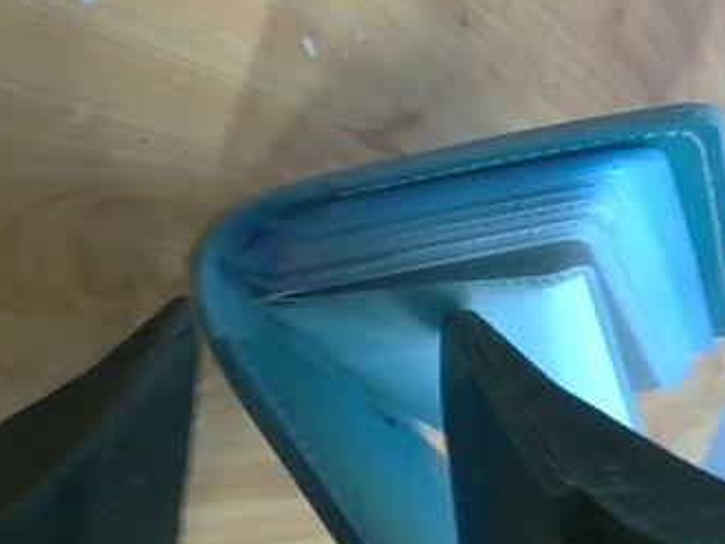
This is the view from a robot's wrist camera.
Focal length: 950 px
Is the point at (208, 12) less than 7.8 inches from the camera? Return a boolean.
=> true
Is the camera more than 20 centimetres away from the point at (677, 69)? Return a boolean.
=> true
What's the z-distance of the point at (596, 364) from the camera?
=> roughly 15.4 centimetres
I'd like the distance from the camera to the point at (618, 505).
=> roughly 7.8 centimetres
